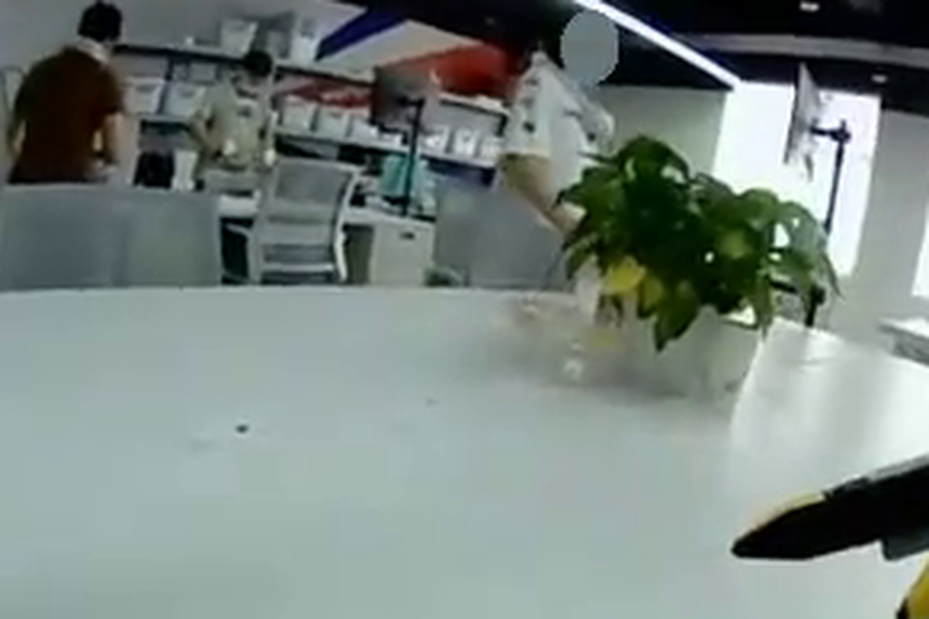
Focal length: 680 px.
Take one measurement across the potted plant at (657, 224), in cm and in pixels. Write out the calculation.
Physical size ≈ 32.7 cm
Edge pixels: (597, 162), (762, 332)
Size in the image = √((762 − 597)² + (332 − 162)²) = 237 px
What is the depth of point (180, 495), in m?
0.409
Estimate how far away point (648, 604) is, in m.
0.396
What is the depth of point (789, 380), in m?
1.131
